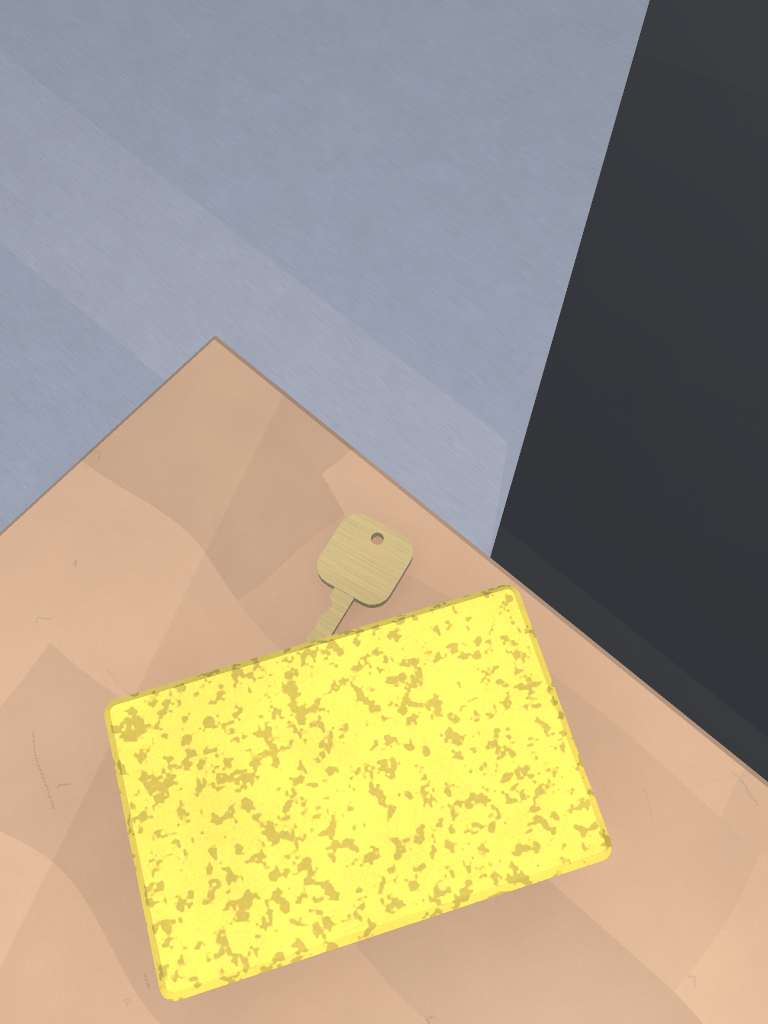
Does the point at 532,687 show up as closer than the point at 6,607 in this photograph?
Yes

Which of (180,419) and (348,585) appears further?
(180,419)

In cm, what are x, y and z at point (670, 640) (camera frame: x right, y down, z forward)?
(29.5, 13.2, 104.5)

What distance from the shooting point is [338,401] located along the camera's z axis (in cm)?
135.6

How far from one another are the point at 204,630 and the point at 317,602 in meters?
0.035

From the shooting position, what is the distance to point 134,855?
0.821 feet

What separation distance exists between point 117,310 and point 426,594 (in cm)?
120.3

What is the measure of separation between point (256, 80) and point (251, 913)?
152.8 centimetres

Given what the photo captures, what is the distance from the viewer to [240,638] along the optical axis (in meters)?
0.306

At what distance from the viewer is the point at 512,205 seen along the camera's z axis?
4.830 feet

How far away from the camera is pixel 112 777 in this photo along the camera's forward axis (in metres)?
0.291

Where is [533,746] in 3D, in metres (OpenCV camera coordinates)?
(0.038, 0.060, 0.258)

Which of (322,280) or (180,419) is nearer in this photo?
(180,419)

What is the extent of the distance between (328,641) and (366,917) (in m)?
0.069

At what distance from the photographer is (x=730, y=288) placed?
0.596 meters

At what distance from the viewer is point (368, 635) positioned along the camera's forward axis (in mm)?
269

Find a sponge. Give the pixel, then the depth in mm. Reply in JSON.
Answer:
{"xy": [348, 789], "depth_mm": 255}

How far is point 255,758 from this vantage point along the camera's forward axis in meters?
0.258
